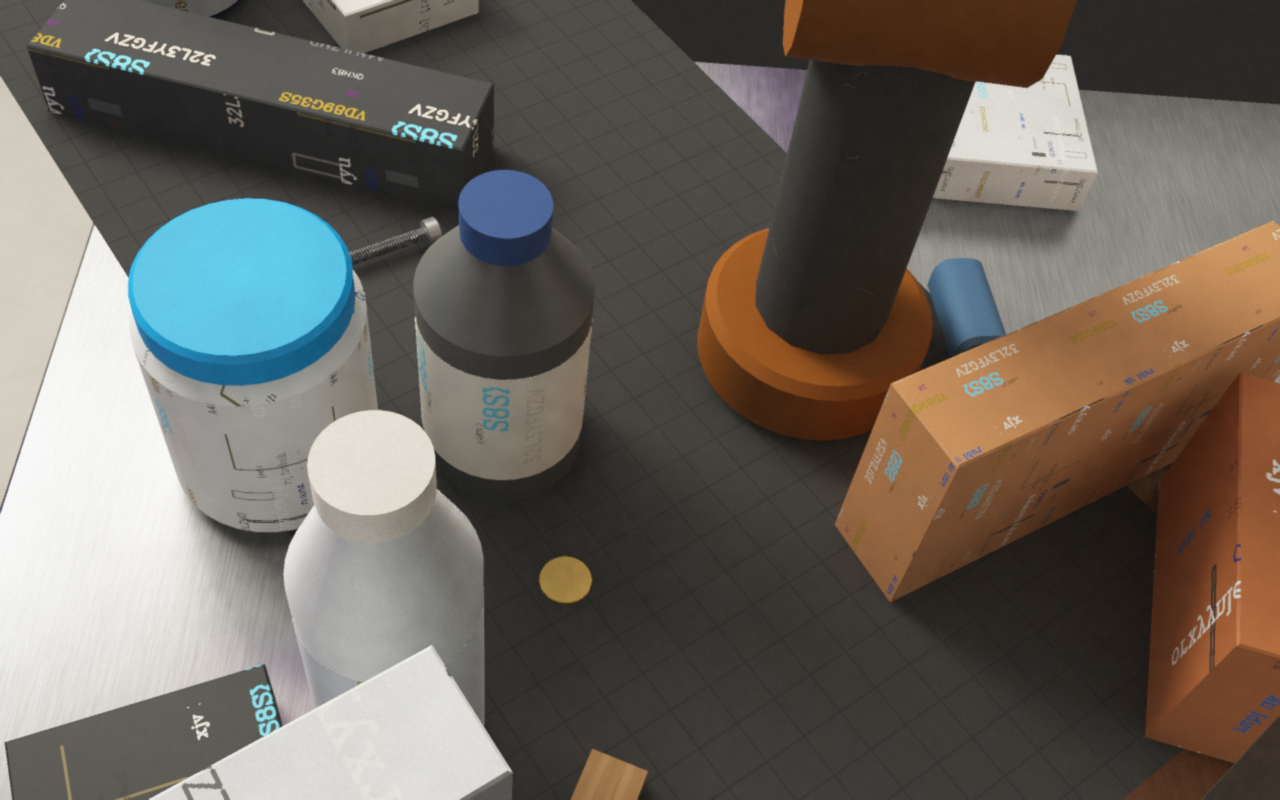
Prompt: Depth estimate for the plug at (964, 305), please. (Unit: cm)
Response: 57.0 centimetres

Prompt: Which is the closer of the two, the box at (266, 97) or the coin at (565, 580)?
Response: the coin

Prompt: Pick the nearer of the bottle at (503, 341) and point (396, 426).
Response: point (396, 426)

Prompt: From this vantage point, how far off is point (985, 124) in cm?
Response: 63.2 centimetres

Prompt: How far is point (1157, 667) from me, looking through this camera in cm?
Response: 49.3 centimetres

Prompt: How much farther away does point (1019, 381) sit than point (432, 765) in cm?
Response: 17.6 centimetres

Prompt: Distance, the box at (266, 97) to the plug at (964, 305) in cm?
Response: 30.9 centimetres

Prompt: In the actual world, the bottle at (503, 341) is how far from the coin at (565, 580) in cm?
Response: 10.3 centimetres

